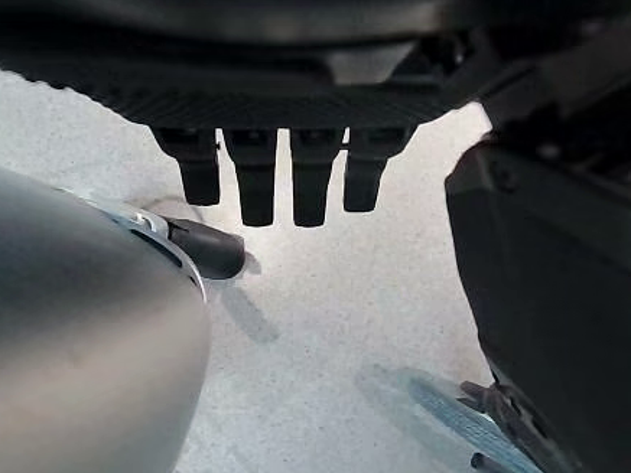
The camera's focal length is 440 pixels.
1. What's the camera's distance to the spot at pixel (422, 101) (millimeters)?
67 millimeters.
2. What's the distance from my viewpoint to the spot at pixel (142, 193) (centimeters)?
55.2 centimeters.
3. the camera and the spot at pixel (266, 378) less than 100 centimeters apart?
Yes.
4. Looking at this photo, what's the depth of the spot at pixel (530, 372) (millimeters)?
85 millimeters.
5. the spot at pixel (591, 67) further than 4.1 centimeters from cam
Yes.
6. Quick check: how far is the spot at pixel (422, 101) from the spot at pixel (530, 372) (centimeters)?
5.5 centimeters.
